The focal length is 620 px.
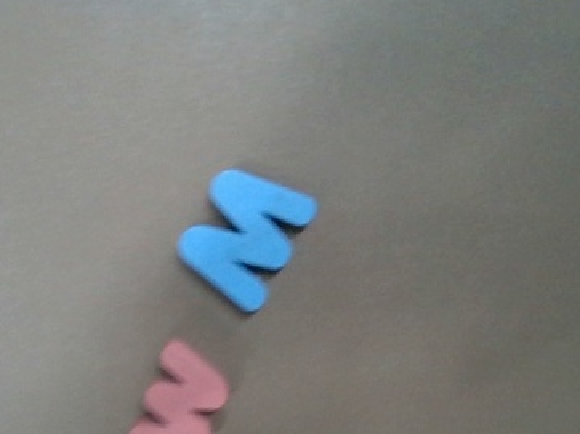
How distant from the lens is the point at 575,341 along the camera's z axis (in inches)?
8.25

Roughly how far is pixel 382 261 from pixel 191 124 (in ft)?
0.24

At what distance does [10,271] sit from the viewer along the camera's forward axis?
18.1cm

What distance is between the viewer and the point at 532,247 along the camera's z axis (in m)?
0.21

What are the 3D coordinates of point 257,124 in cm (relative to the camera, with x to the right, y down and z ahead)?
(-1.0, -2.8, 19.3)

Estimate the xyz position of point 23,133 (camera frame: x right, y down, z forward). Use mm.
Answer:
(-79, -25, 181)

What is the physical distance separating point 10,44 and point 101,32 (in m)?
0.03

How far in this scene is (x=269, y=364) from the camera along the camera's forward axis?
0.19 metres

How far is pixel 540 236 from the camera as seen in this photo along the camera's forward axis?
8.16 inches

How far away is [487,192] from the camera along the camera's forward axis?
0.670ft

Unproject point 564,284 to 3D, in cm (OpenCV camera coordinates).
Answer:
(8.8, 2.2, 20.9)

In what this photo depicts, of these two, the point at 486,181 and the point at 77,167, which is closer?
the point at 77,167

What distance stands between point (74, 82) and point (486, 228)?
0.14 metres

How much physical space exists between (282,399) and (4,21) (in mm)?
142

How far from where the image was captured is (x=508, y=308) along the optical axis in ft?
0.68

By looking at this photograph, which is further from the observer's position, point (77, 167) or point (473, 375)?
point (473, 375)

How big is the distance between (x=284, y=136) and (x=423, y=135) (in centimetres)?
4.3

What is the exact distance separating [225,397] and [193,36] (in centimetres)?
10.9

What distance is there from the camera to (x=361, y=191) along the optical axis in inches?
7.79

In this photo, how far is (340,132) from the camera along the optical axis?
7.75 inches
